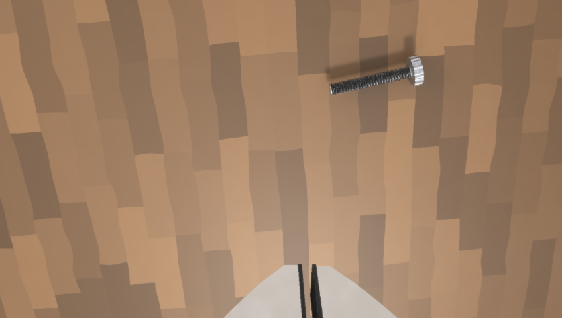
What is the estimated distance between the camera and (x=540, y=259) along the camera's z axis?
295 mm

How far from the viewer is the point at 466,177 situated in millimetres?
273

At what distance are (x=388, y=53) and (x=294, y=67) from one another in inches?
1.78

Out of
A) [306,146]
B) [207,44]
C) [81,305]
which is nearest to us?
[207,44]

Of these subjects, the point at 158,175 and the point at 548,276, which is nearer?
the point at 158,175

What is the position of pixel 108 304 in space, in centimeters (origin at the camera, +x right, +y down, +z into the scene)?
(-9.7, 8.2, 28.8)

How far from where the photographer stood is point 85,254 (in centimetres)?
27.6

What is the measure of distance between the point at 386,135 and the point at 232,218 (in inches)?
3.59

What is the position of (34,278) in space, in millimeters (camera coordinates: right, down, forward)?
(-134, 65, 279)

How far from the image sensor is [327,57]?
245mm

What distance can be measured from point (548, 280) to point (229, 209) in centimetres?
19.2

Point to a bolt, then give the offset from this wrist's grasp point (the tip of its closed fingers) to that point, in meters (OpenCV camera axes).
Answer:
(384,77), offset (0.042, -0.069, 0.108)

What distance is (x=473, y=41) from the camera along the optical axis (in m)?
0.246

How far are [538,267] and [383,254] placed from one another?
9.3 centimetres

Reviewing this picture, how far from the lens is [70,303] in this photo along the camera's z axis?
286 mm

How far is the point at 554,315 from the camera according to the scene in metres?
0.311

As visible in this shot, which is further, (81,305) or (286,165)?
(81,305)

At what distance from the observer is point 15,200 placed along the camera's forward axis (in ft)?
0.858
